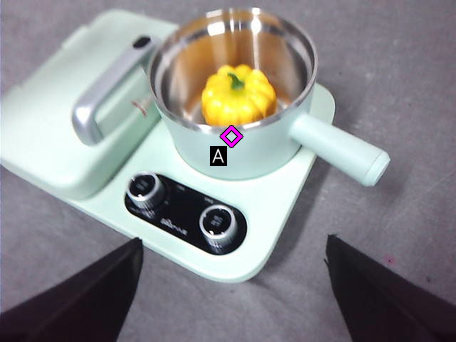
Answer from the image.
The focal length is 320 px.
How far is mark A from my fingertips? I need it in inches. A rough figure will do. 6 inches
